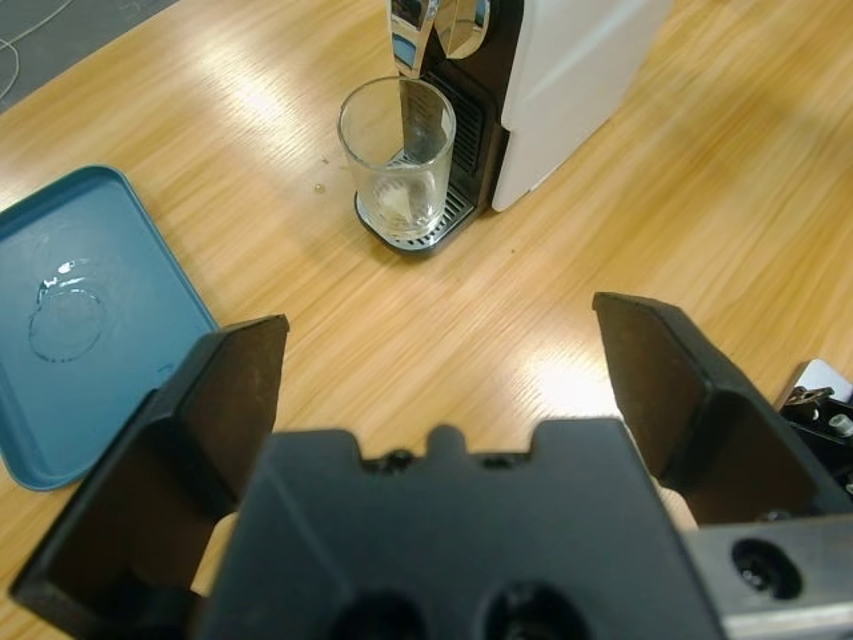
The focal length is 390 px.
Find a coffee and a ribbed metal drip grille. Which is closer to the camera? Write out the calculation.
Coffee: pixel (397, 203), depth ≈ 27.3 cm
Ribbed metal drip grille: pixel (456, 208), depth ≈ 32.4 cm
Compare the depths: 27.3 < 32.4
Closer to the camera: coffee
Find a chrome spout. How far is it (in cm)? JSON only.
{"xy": [465, 32], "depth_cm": 19.7}
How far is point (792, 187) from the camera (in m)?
0.376
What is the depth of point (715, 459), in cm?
7.7
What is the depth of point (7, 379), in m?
0.294
